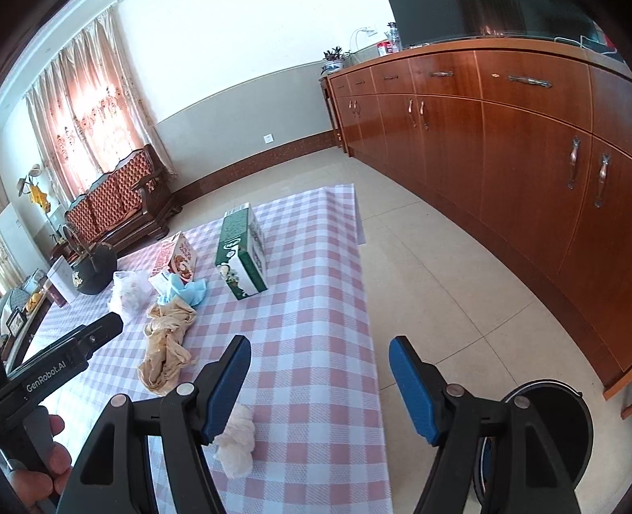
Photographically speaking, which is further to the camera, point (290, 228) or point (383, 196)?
point (383, 196)

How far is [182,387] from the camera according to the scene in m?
0.069

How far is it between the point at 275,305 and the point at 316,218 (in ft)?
0.506

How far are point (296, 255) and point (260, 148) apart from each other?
2426mm

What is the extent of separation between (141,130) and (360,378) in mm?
2855

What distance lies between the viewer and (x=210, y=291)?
0.284 m

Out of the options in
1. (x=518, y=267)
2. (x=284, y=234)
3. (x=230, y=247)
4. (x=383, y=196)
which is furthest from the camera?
(x=383, y=196)

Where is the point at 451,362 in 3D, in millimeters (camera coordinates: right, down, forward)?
(356, 270, 540)

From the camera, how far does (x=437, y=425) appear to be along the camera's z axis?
56mm

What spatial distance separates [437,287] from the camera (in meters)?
0.748

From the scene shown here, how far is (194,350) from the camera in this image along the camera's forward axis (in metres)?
0.215

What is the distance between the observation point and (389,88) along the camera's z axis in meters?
0.983

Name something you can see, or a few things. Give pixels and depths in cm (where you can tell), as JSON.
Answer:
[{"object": "dark bin", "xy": [559, 433]}, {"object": "white tissue wad", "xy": [235, 445], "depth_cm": 11.2}, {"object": "desk", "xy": [316, 319], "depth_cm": 20.5}]

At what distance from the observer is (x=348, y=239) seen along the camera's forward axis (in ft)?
1.063

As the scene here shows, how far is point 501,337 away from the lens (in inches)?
21.02

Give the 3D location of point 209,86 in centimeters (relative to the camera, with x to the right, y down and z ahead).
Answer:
(-103.9, -169.3, 186.1)

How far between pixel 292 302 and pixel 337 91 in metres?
1.968

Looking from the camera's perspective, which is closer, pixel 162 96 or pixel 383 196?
pixel 383 196
